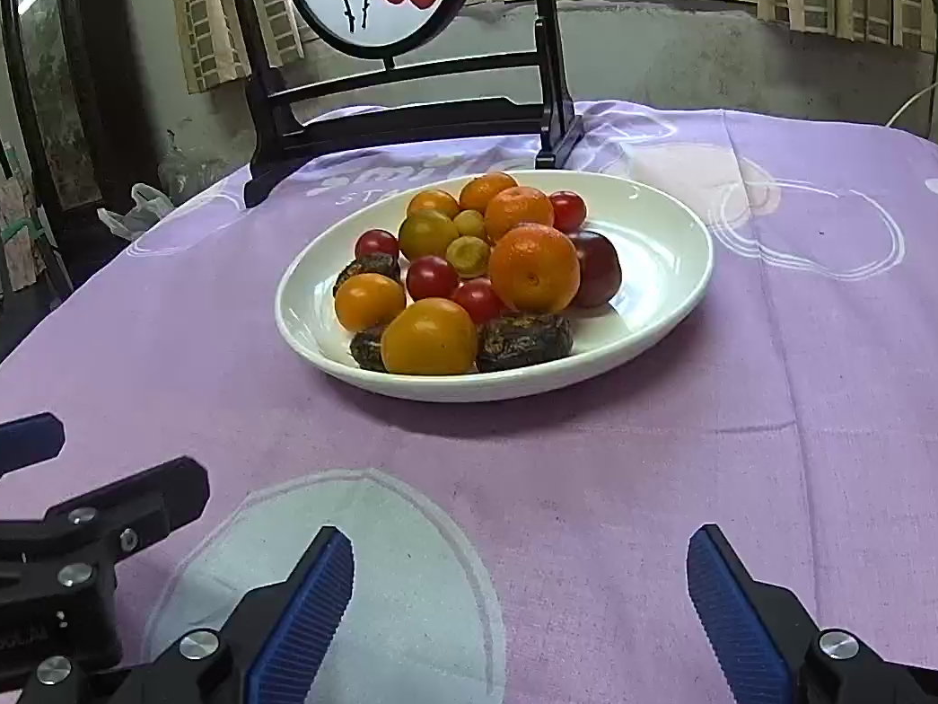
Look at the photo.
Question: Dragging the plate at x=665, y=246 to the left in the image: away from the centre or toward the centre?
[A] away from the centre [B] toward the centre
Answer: [B]

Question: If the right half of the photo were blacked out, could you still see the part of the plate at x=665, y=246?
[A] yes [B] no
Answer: [B]

